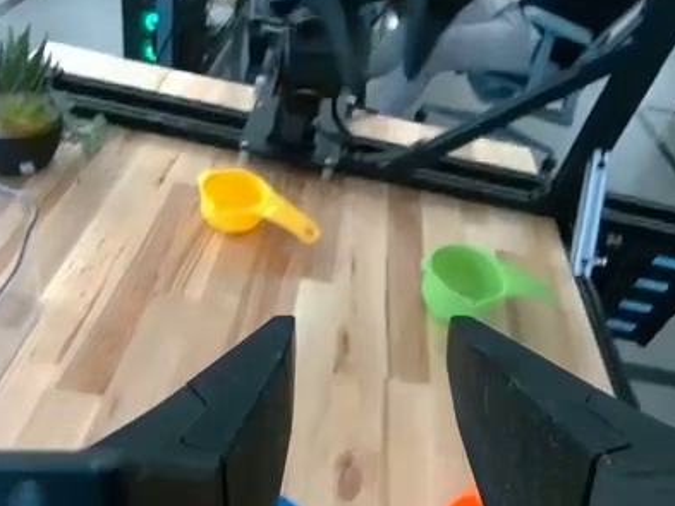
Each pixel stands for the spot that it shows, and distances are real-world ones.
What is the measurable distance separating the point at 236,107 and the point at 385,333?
0.417 metres

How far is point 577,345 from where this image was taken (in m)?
0.578

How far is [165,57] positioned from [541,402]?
2.079 metres

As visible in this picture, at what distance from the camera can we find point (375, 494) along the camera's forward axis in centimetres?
41.5

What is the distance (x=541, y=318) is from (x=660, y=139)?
306.5cm

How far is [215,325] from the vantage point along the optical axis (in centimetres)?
50.2

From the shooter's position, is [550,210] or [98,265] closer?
[98,265]

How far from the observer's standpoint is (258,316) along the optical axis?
52.0 cm

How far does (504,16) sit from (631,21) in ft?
5.050

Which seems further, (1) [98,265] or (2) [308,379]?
(1) [98,265]

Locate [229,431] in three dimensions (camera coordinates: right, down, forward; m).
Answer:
(-0.012, 0.020, 0.062)

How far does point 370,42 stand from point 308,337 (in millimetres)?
261

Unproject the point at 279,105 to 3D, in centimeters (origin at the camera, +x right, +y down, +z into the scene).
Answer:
(-7.3, -18.4, 68.9)

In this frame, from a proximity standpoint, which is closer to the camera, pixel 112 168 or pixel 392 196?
pixel 112 168

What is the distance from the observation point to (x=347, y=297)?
562 millimetres

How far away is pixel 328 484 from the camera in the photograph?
0.414 m

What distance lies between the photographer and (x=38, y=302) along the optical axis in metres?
0.481

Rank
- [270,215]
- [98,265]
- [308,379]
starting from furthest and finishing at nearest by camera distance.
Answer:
1. [270,215]
2. [98,265]
3. [308,379]

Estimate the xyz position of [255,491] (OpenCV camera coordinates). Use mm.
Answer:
(-11, 31, 72)

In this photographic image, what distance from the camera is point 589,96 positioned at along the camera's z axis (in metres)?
0.642

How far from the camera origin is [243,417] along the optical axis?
6.6cm

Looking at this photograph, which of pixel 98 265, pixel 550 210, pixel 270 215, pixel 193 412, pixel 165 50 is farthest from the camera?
pixel 165 50

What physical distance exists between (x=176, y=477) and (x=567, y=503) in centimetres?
4.7
